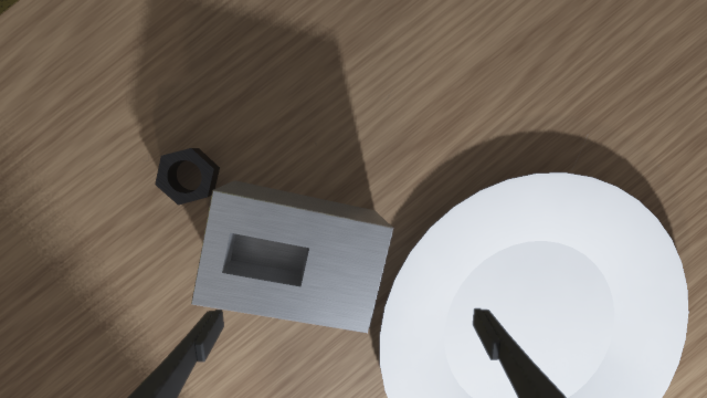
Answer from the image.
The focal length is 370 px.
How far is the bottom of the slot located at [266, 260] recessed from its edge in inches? 0.9
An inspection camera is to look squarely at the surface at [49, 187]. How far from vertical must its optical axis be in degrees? 0
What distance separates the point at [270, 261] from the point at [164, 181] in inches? 3.3
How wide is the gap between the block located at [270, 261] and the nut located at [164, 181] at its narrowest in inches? 0.4
